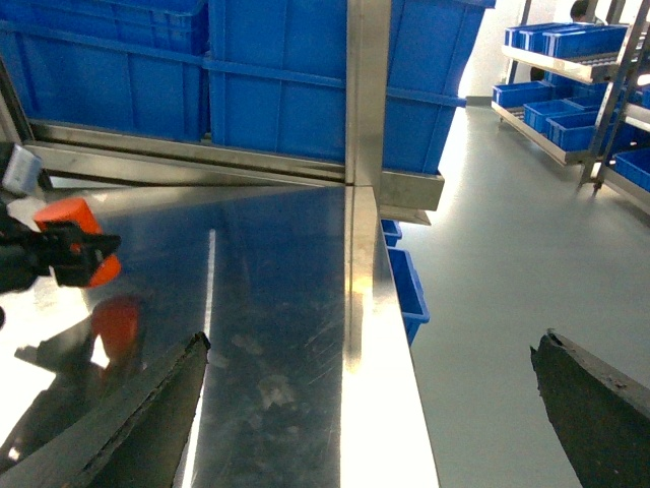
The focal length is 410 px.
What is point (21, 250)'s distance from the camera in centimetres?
34.1

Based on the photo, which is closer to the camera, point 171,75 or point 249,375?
point 249,375

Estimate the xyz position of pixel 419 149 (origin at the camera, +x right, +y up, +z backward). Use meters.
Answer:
(0.173, 0.203, -0.799)

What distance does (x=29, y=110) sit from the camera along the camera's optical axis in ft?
2.684

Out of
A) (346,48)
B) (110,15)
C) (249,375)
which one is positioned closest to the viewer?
(249,375)

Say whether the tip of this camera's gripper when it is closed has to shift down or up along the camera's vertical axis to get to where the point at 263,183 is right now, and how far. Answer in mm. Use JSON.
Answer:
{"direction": "up", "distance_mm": 154}

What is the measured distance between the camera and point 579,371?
82 mm

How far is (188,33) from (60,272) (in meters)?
0.567

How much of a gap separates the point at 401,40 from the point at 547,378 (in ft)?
2.367

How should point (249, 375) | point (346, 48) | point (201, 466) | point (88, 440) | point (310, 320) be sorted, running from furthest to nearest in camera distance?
point (346, 48)
point (310, 320)
point (249, 375)
point (201, 466)
point (88, 440)

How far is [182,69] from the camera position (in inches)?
30.54

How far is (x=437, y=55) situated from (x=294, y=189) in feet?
1.122

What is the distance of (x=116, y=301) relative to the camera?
45.3 cm

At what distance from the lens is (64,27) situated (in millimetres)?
740

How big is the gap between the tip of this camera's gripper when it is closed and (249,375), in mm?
287

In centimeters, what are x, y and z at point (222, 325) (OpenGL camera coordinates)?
(-11.2, -7.5, -42.1)

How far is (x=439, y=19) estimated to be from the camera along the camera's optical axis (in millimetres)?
675

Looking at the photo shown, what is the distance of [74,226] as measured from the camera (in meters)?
0.360

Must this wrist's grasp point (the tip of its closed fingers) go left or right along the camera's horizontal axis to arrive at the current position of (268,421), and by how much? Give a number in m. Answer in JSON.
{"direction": "left", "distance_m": 0.058}

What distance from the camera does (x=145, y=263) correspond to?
1.714ft

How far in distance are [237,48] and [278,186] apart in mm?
248

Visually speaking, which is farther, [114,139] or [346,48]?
[114,139]

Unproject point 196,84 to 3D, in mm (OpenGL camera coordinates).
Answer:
(-263, 329, -793)

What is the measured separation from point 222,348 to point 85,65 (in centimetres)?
68.7

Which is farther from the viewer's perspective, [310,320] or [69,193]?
[69,193]

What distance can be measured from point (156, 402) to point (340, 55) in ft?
2.403

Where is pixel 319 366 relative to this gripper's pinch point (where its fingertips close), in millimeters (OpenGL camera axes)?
(-20, -80, -272)
